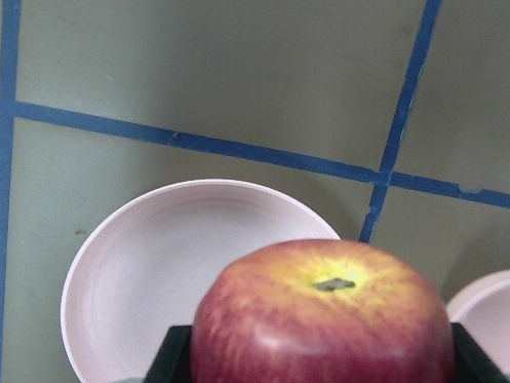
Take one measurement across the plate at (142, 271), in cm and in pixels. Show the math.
Real size ≈ 16.6 cm
Edge pixels: (63, 340), (276, 190)
Apparent size = sqrt((276 - 63)^2 + (340 - 190)^2) = 261 px
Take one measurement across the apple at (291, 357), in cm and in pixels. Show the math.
Real size ≈ 7.0 cm
Edge pixels: (190, 357), (453, 357)
Apparent size = 453 - 190 = 263 px
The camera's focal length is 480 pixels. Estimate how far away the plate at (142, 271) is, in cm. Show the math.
Distance = focal length * real size / apparent size = 480 * 16.6 / 261 = 30.5 cm
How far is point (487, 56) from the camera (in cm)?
30.3
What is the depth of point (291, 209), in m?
0.297
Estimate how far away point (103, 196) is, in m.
0.309
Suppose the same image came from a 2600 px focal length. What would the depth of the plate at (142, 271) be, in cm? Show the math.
Distance = focal length * real size / apparent size = 2600 * 16.6 / 261 = 165.4 cm
